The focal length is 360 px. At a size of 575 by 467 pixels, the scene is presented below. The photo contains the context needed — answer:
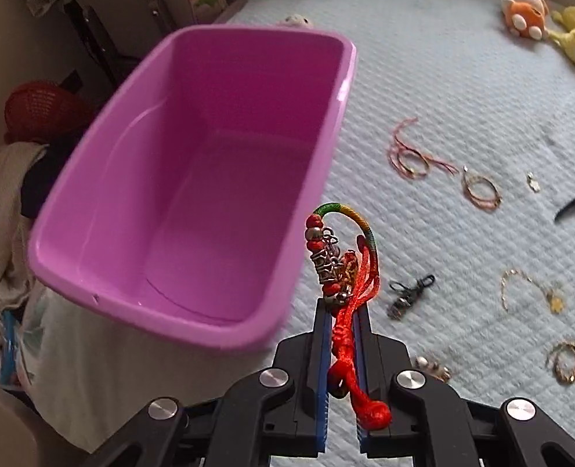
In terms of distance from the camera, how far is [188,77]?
45.1cm

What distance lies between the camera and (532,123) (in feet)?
1.70

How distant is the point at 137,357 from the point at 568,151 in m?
0.76

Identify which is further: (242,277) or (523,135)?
(523,135)

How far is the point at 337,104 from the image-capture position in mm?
308

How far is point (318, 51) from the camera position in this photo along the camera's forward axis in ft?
1.27

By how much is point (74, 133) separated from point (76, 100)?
12.6 centimetres

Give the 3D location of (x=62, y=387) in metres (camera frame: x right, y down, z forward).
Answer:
(-0.312, 0.205, 0.378)

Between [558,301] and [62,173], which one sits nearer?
[62,173]

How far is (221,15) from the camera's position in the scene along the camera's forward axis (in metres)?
0.79

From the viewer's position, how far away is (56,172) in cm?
70.6

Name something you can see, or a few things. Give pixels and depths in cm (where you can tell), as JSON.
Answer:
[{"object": "red braided bracelet", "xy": [342, 273]}, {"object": "gold chain", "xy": [557, 304]}, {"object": "dark charm", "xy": [407, 296], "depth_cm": 40.3}, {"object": "thin bracelet", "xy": [480, 189]}, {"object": "light blue bedspread", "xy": [543, 134], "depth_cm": 50.5}, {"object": "beaded bracelet", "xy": [567, 361]}]

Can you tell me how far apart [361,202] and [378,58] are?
0.34m

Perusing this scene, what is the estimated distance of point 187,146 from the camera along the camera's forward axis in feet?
1.66

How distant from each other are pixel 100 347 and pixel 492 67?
0.85 meters

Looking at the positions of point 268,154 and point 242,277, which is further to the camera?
point 268,154

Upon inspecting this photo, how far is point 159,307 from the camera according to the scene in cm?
43.2

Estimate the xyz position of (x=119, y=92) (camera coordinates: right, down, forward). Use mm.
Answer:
(-200, -157, 357)
